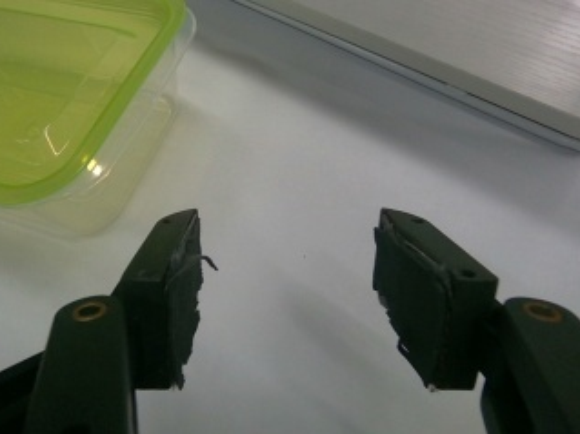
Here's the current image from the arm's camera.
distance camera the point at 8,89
Approximately 192 millimetres.
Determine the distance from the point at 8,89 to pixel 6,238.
Approximately 87 millimetres.
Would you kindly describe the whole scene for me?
Two dark, worn gripper fingers reach in from the bottom corners over a plain white surface. A clear plastic container with a green lid is partly visible at the upper left, and a flat, pale grey object with a straight edge is at the upper right.
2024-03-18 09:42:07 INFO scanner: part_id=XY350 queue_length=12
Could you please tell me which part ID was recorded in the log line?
The recorded part ID is XY350.
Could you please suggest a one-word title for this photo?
Gripper
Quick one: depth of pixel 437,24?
Approximately 195 millimetres.
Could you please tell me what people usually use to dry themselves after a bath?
A towel
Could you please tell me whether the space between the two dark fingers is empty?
Yes, it's empty.
